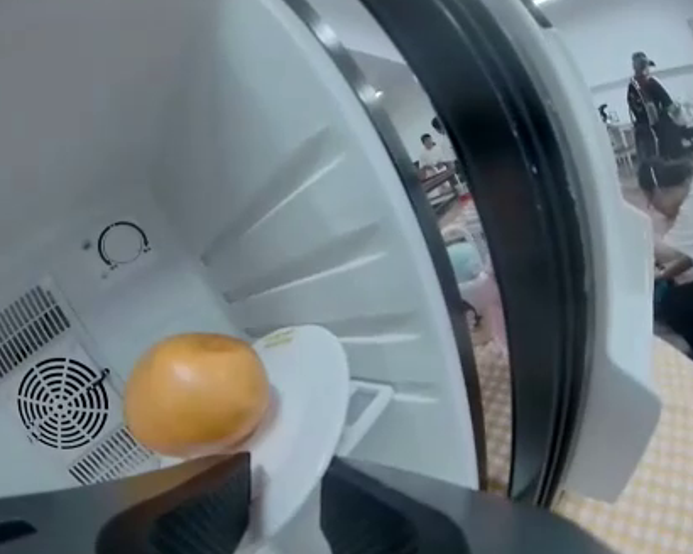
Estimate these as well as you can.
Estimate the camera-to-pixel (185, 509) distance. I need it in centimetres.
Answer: ~4.1 cm
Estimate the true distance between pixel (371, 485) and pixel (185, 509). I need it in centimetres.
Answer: ~5.7 cm
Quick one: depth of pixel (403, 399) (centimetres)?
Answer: ~13.6 cm
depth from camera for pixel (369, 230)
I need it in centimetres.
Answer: ~10.7 cm
